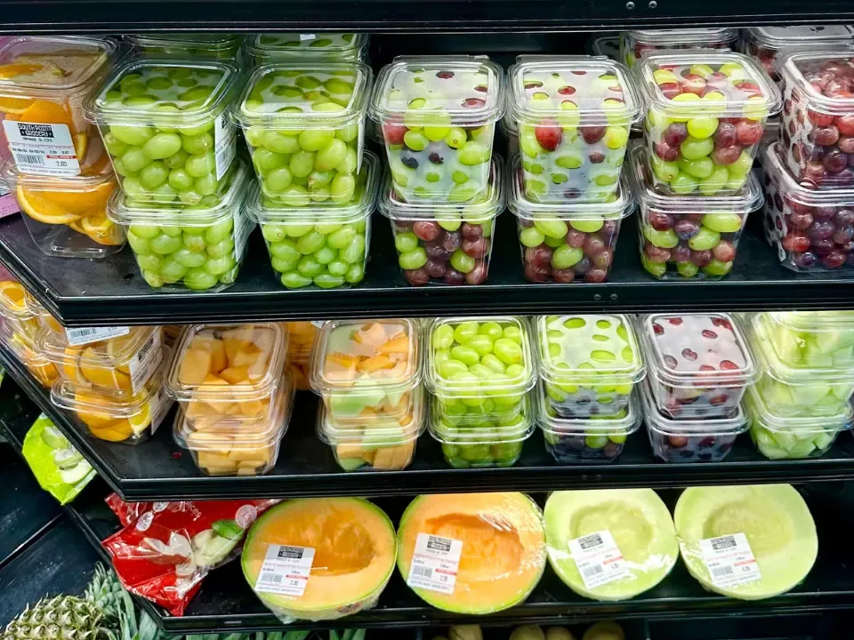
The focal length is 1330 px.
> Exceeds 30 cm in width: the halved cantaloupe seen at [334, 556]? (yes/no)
No.
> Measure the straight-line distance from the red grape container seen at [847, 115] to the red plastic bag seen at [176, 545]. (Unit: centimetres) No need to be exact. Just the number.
76
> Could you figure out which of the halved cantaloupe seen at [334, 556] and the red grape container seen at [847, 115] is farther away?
halved cantaloupe
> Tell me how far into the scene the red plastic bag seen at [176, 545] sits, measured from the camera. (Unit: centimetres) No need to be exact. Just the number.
130
